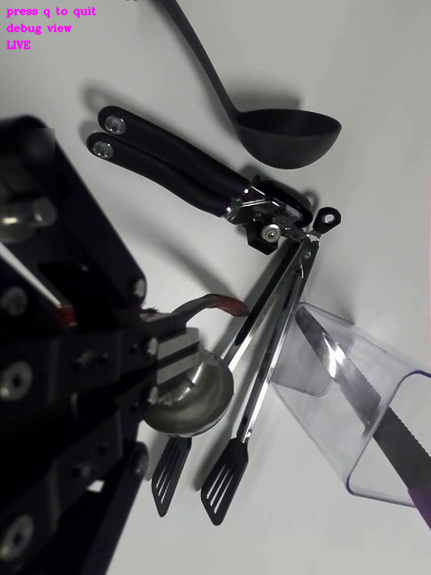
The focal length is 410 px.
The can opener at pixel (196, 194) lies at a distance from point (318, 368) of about 19.5 centimetres.
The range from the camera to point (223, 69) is 34.8 centimetres.
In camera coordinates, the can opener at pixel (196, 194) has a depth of 35.0 centimetres.
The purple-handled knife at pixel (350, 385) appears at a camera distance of 33.7 centimetres.
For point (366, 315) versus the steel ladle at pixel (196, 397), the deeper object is point (366, 315).
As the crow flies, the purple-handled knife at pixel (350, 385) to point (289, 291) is 12.1 centimetres.
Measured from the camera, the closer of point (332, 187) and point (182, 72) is point (182, 72).
